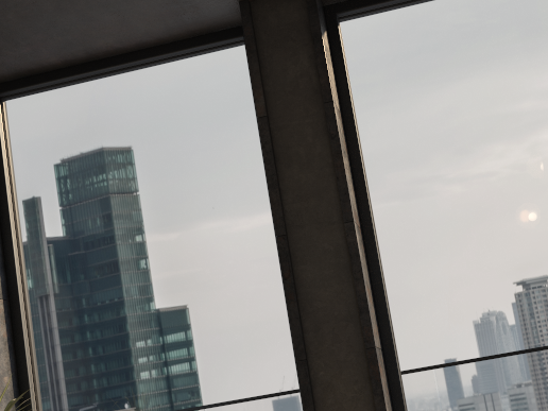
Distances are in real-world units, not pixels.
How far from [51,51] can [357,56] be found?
1.58m

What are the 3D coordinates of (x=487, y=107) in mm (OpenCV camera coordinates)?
(1064, -484, 4665)

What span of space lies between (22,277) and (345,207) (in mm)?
1835

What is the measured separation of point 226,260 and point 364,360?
3.14 ft

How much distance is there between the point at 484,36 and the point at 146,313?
223 centimetres

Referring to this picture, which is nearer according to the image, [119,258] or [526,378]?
[526,378]

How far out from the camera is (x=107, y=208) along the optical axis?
5038 millimetres

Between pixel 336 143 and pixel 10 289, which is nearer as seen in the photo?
pixel 336 143

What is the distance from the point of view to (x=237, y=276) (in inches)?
189

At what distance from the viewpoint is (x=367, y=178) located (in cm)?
474

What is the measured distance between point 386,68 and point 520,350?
158cm

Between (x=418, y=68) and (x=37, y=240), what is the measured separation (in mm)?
2202

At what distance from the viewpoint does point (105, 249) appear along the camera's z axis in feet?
16.4

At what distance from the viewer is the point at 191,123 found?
16.5ft

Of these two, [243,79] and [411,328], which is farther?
[243,79]

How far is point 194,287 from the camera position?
4.84 m

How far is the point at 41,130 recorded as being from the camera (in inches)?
206

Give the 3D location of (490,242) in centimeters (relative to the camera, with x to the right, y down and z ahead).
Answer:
(105, 18, 452)

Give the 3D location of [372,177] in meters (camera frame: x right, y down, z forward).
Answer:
(0.50, -0.14, 4.73)

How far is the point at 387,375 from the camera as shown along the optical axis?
14.7 ft

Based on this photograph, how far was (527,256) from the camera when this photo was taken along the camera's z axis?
14.7 feet
